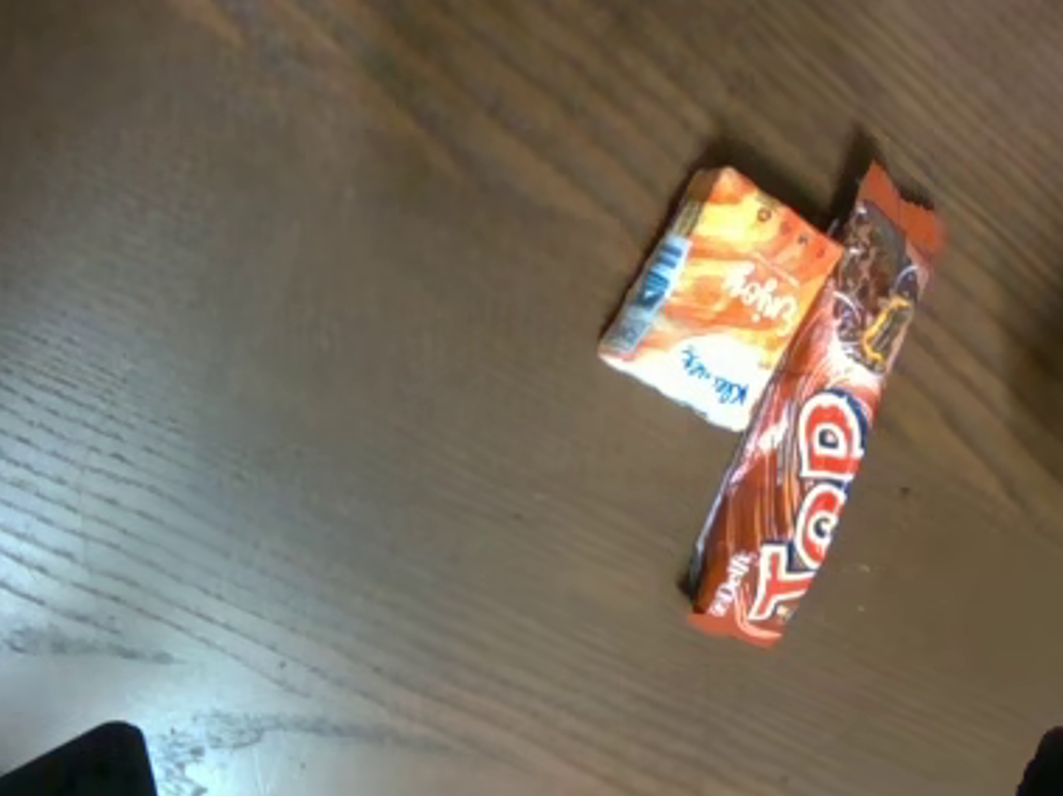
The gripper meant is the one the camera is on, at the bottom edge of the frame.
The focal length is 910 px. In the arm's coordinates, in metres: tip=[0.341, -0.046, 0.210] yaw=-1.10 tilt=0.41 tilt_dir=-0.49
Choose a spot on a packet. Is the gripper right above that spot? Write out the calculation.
Packet: at (783, 494)
Where the gripper would land: (351, 417)
Error right in the picture ≈ 0.147 m
Error up in the picture ≈ -0.031 m
Picture right, in the arm's axes = (cos(yaw), sin(yaw)) = (cos(-1.10), sin(-1.10)) = (0.454, -0.891)
Picture up, in the arm's axes = (-sin(yaw), cos(yaw)) = (0.891, 0.454)
Move = error right * picture right + error up * picture up = 0.147 * (0.454, -0.891) + (-0.031) * (0.891, 0.454) = (0.039, -0.145) m
Goal = tip + move = (0.341, -0.046) + (0.039, -0.145) = (0.380, -0.191) m
Distance to move = sqrt(0.039^2 + (-0.145)^2) = 0.150 m
Lined up (within 0.02 m)? 0.150 >= 0.02, so no
